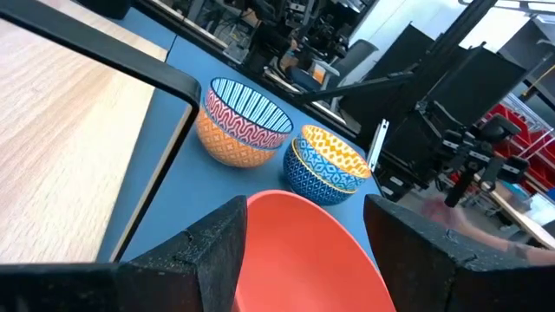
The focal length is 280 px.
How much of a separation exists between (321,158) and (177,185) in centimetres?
17.6

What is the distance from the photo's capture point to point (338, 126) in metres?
0.814

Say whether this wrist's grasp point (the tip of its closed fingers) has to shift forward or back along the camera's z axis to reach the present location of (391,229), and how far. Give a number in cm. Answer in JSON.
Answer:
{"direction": "back", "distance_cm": 2.5}

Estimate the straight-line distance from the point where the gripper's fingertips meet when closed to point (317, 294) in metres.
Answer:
0.168

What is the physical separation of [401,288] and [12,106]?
269 mm

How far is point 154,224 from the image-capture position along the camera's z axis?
0.251 metres

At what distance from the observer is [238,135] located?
322 millimetres

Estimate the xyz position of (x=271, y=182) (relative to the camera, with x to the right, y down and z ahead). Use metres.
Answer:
(-0.011, 0.034, 0.404)

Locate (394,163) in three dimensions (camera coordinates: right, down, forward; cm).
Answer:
(33.2, 1.4, 81.4)

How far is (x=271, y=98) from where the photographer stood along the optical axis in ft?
2.274

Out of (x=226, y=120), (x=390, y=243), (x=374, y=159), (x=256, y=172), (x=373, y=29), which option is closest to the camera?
(x=390, y=243)

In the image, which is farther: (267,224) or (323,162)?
(323,162)

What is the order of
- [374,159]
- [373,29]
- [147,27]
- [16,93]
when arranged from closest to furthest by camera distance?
[16,93] → [147,27] → [374,159] → [373,29]

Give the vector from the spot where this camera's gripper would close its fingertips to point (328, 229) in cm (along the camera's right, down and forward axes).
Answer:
(3.2, 4.2, 13.4)

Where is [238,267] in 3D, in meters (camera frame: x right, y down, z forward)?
(-0.014, 0.035, 0.091)

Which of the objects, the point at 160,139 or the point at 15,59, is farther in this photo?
the point at 160,139

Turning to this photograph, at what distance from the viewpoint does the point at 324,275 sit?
24.6cm

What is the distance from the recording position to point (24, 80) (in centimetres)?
22.6

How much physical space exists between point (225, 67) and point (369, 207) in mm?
618

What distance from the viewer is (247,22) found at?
1.908 feet

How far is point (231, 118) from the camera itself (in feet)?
1.026

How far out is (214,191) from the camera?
32.5 cm

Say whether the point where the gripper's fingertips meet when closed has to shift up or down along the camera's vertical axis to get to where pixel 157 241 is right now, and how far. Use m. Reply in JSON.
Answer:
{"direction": "down", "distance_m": 0.052}

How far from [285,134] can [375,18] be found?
3228 millimetres

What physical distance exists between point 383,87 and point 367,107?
0.280 feet

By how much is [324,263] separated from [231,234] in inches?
7.37

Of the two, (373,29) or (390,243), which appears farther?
(373,29)
